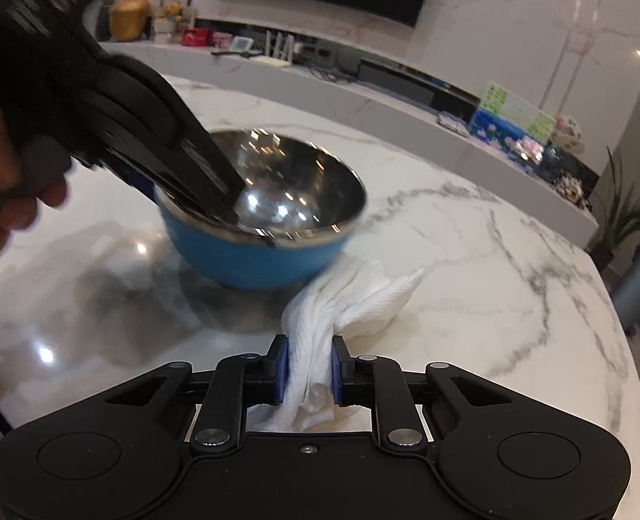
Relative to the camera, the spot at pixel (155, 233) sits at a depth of 23 centimetres.
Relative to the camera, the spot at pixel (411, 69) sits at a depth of 138 centimetres.
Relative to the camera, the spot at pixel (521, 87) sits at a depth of 119 centimetres.
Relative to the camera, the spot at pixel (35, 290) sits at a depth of 15 centimetres.
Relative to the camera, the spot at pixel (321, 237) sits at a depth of 16 centimetres.
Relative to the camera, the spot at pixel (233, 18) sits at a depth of 148 centimetres.
